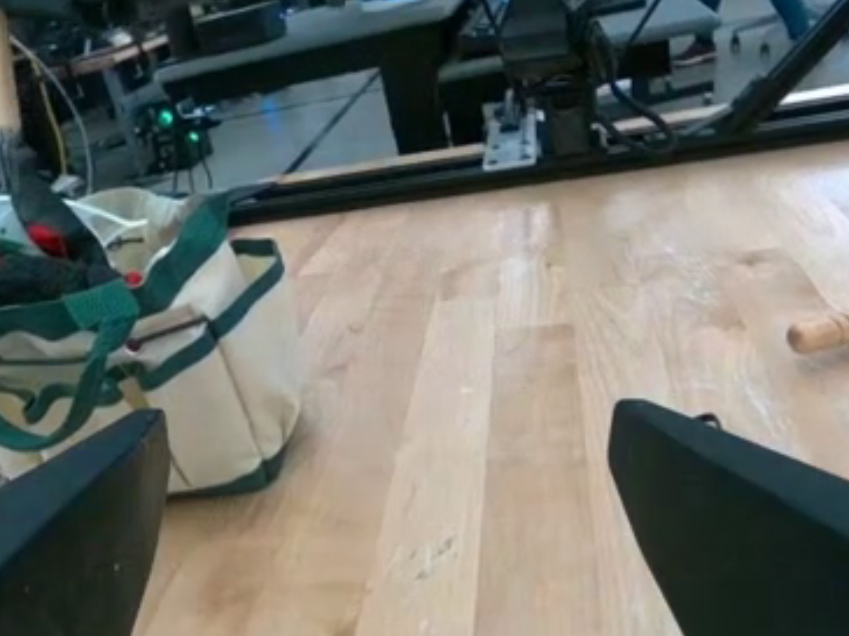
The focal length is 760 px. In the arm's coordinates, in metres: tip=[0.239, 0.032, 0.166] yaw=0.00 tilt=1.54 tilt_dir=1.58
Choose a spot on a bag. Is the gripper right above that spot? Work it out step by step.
Bag: pixel (176, 345)
Where the gripper would land: below the image
Gap right in the image ≈ -0.087 m
Gap up in the image ≈ 0.203 m
Image right, in the arm's axes = (cos(yaw), sin(yaw)) = (cos(0.00), sin(0.00)) = (1.000, 0.000)
Image up, in the arm's axes = (-sin(yaw), cos(yaw)) = (0.000, 1.000)
Move = gap right × image right + gap up × image up = -0.087 × (1.000, 0.000) + 0.203 × (0.000, 1.000) = (-0.087, 0.203) m
New position = tip + move = (0.239, 0.032) + (-0.087, 0.203) = (0.152, 0.235) m
Distance to move = √((-0.087)² + 0.203²) = 0.221 m
Lined up (within 0.02 m)? 0.221 ≥ 0.02, so no
